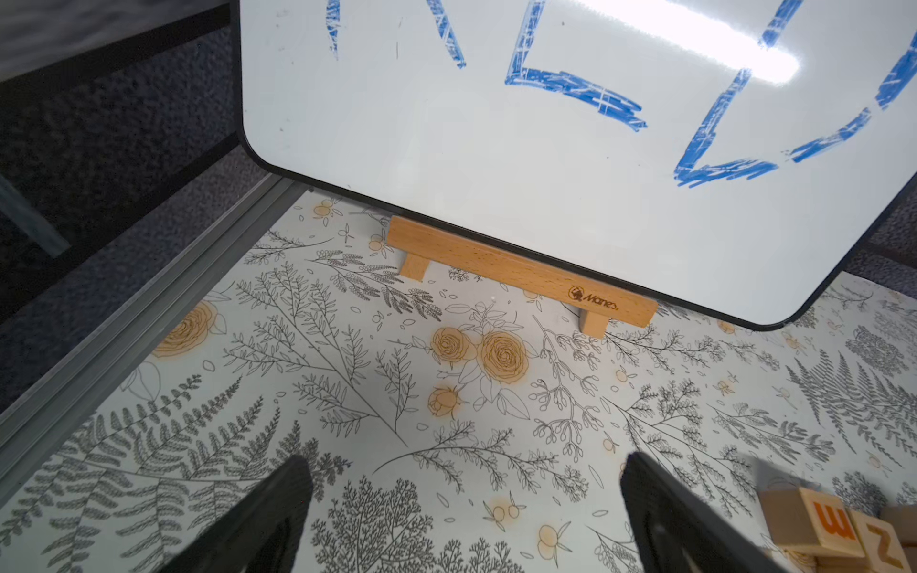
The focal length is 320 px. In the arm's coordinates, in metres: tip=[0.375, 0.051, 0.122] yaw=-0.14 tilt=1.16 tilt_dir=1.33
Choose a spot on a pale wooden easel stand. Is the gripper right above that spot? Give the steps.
Pale wooden easel stand: pixel (606, 303)
Going straight down, the gripper lands at: (420, 513)
Gap right in the picture ≈ 0.116 m
Gap up in the picture ≈ 0.111 m
Picture right, in the arm's axes = (cos(yaw), sin(yaw)) = (cos(-0.14), sin(-0.14)) = (0.990, -0.140)
Picture up, in the arm's axes = (-sin(yaw), cos(yaw)) = (0.140, 0.990)
Move = gap right × picture right + gap up × picture up = 0.116 × (0.990, -0.140) + 0.111 × (0.140, 0.990) = (0.130, 0.094) m
New position = tip + move = (0.375, 0.051) + (0.130, 0.094) = (0.505, 0.145) m
Distance to move = √(0.130² + 0.094²) = 0.160 m
Lined up (within 0.02 m)? 0.160 ≥ 0.02, so no
